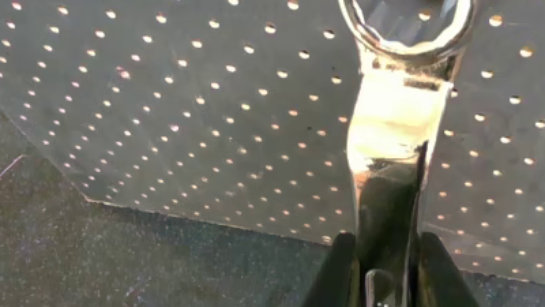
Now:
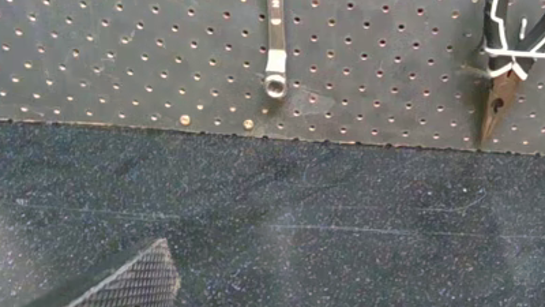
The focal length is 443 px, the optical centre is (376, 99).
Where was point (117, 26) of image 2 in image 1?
[243, 166]
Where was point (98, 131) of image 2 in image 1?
[239, 237]
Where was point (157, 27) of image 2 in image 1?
[289, 171]
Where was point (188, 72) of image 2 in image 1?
[328, 207]
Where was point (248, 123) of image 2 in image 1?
hidden
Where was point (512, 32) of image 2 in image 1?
out of view
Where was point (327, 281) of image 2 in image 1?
out of view
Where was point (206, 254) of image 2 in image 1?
out of view
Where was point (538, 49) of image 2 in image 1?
out of view
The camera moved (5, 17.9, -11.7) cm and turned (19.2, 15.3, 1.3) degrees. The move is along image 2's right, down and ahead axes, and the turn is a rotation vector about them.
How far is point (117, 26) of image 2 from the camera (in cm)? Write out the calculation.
In image 1: (243, 166)
Lens distortion: small
Corrected for the turn = (243, 166) rotated by (-19.2, -15.3, -1.3) degrees = (73, 362)
Parallax in y = 362 - 26 = 336 px
Pixels from centre = 362 - 99 = 263 px
Depth = (focal length · move down - pixels from centre · move ahead) / parallax = (443 · 17.9 - 263 · (-11.7)) / 336 = (7929.7 - (-3077.1)) / 336 = 11006.8 / 336 = 32.8 cm
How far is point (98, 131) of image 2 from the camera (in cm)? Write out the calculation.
In image 1: (239, 237)
Lens distortion: small
Corrected for the turn = (239, 237) rotated by (-19.2, -15.3, -1.3) degrees = (52, 473)
Parallax in y = 473 - 131 = 342 px
Pixels from centre = 473 - 99 = 374 px
Depth = (focal length · move down - pixels from centre · move ahead) / parallax = (443 · 17.9 - 374 · (-11.7)) / 342 = (7929.7 - (-4375.8)) / 342 = 12305.5 / 342 = 36.0 cm
